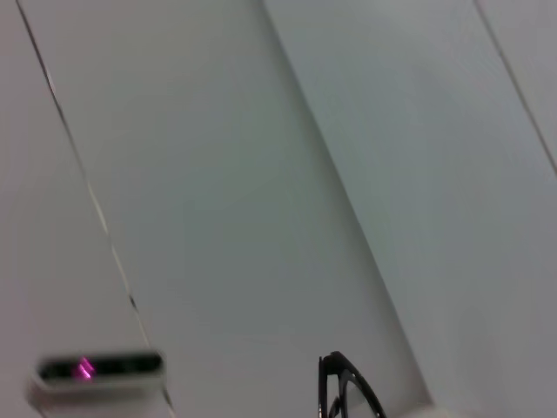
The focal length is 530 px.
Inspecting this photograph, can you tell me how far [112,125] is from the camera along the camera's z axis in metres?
0.71

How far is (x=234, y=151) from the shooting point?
759mm

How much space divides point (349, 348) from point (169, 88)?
1.485 feet

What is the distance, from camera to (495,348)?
0.61 m

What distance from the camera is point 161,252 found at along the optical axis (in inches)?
27.62

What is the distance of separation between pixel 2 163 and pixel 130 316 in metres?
0.25

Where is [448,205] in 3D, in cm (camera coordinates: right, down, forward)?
(19.0, -0.6, 61.3)

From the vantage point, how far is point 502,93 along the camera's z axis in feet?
1.67

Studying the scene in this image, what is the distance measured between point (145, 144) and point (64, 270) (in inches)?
7.65

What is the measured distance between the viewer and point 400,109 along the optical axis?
0.64 metres

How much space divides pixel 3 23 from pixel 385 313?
0.66 meters

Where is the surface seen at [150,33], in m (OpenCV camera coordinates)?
(-0.188, -0.249, 0.748)

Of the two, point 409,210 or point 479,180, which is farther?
point 409,210

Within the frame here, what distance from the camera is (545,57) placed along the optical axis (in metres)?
0.46

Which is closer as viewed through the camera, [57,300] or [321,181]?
[57,300]

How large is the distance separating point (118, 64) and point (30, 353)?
38.9 cm

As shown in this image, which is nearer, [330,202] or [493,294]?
[493,294]

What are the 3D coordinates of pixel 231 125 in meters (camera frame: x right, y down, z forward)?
(-0.078, -0.123, 0.764)

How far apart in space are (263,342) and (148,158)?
0.30 m

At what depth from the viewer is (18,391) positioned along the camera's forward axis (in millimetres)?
627

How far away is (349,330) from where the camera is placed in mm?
772
